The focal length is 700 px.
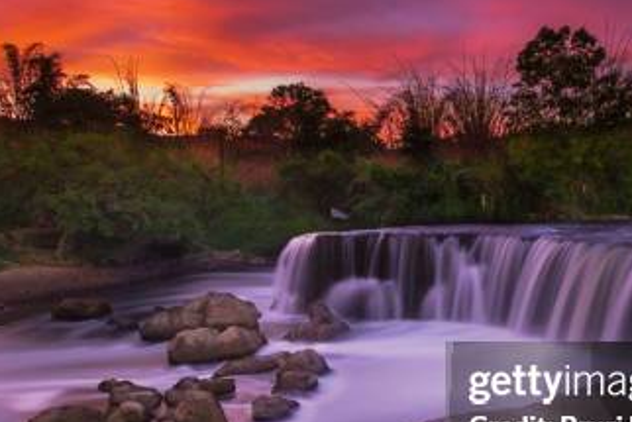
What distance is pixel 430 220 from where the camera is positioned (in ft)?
80.6

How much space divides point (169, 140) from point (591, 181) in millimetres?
16617

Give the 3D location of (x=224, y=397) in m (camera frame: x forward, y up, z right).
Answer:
(8.18, -2.22, -1.08)

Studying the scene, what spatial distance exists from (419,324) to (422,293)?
1.21 meters

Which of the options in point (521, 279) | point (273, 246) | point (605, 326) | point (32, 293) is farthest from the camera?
point (273, 246)

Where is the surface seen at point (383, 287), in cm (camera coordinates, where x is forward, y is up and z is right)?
(1587, -177, 156)

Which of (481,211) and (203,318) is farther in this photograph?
(481,211)

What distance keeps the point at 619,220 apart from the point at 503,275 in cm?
1066

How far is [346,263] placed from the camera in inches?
657

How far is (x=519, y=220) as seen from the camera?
24399 millimetres

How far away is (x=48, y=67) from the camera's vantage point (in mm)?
27169

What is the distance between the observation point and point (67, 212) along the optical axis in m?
18.7

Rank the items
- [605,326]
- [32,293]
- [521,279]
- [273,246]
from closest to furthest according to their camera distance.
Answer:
[605,326], [521,279], [32,293], [273,246]

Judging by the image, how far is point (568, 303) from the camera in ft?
38.7

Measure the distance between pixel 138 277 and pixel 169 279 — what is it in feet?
2.85

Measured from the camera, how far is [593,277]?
38.0 ft

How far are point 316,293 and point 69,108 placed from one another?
14941 mm

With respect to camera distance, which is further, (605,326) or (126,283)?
(126,283)

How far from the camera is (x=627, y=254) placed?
36.8 feet

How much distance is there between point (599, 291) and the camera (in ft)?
36.8

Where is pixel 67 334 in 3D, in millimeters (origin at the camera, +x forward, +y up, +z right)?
(12984, -2317, -4619)

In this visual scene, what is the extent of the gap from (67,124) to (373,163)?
37.6ft
